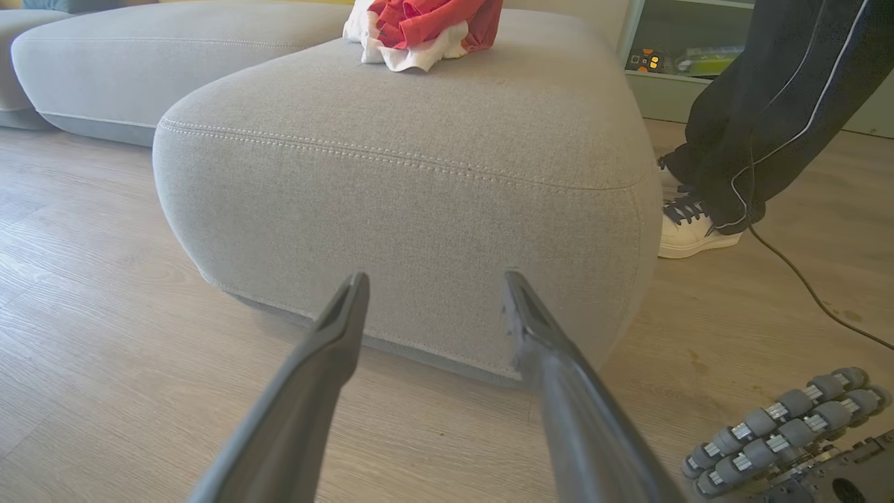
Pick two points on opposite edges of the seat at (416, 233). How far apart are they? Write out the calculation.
Actual size ≈ 34.8 cm
Edge pixels: (387, 70), (440, 366)
Apparent size = √((440 - 387)² + (366 - 70)²) = 301 px
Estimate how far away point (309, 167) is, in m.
0.31
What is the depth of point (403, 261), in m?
0.32
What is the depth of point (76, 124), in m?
0.96
